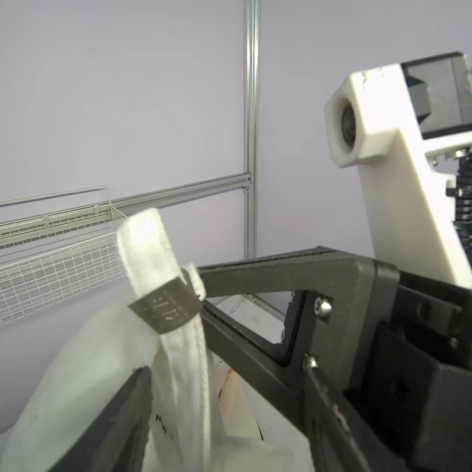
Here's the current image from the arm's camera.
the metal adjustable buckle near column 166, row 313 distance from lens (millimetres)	91
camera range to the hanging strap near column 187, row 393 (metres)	0.092
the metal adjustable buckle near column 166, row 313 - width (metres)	0.019
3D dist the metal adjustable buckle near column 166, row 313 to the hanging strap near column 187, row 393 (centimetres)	2.7
